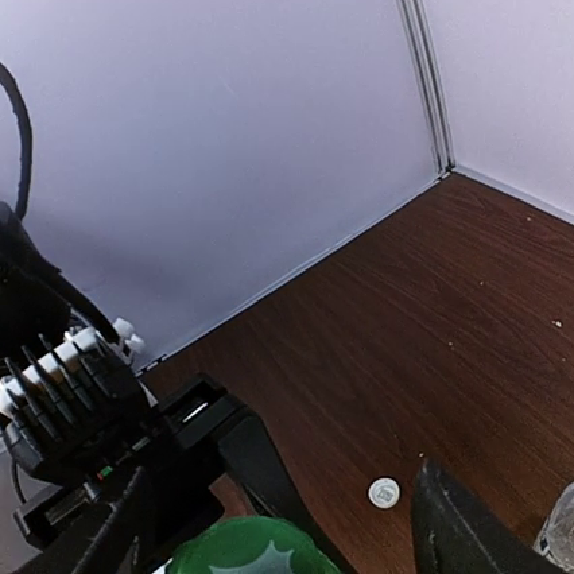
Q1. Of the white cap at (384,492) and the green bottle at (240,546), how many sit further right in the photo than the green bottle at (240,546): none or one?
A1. One

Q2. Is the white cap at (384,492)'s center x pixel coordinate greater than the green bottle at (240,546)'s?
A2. Yes

